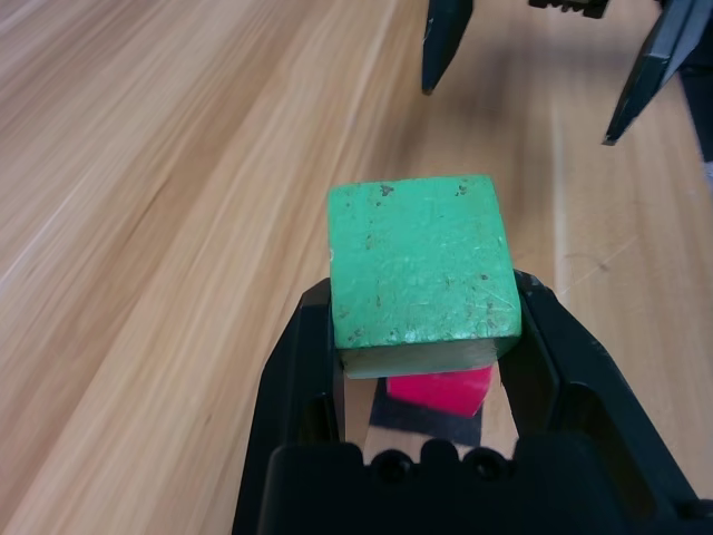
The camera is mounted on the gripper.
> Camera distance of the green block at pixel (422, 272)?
9.5 centimeters.
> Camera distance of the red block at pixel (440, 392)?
18.1 centimeters.
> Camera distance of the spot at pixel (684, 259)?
23.5 centimeters.
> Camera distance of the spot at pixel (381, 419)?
19.8 centimeters.
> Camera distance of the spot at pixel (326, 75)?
34.4 centimeters.
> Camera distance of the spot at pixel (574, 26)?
36.4 centimeters.
